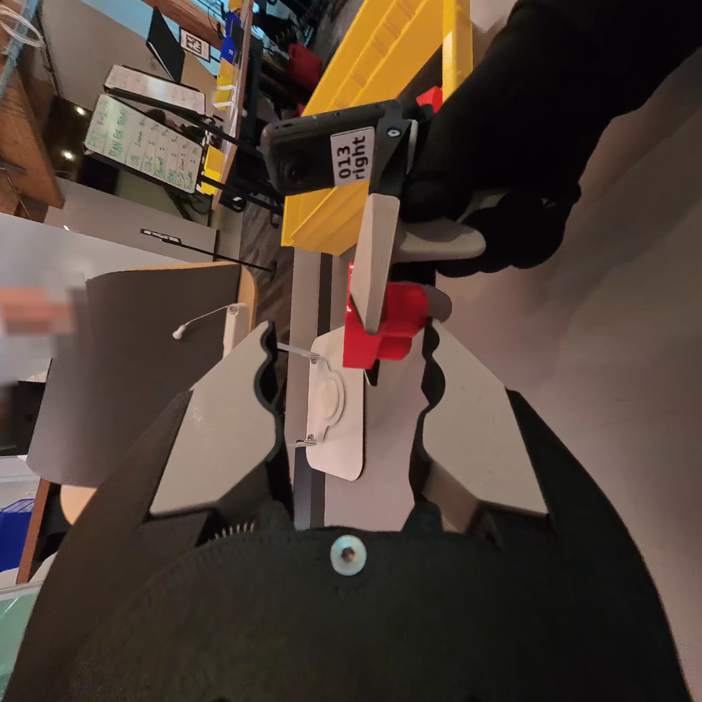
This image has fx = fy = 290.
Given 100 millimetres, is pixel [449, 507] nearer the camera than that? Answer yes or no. Yes.
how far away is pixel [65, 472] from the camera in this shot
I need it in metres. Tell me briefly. Relative to the camera, pixel [65, 472] sits at a depth of 0.375 metres.
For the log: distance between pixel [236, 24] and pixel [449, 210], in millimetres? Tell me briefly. A straight line from pixel [236, 24] to pixel [449, 210] would be 3185 millimetres long.
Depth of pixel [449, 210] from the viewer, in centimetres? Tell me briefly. The estimated depth of pixel [449, 210] from the camera is 14.7 centimetres.
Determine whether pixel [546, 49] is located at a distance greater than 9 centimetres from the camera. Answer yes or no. Yes.
